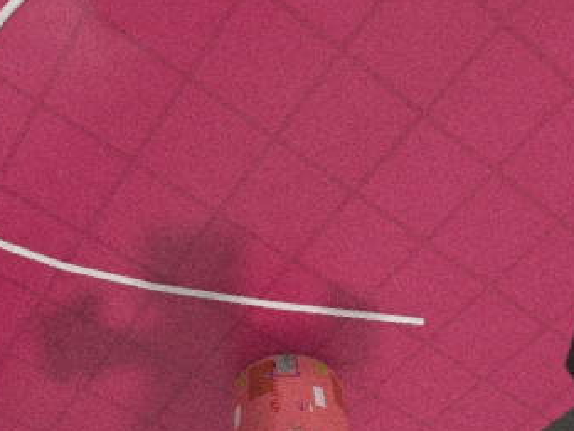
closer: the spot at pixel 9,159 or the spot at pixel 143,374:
The spot at pixel 9,159.
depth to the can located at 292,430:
12.0 inches.
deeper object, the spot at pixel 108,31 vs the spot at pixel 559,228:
The spot at pixel 559,228.
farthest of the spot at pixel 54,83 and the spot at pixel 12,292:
The spot at pixel 12,292.
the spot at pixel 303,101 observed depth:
11.6 inches.
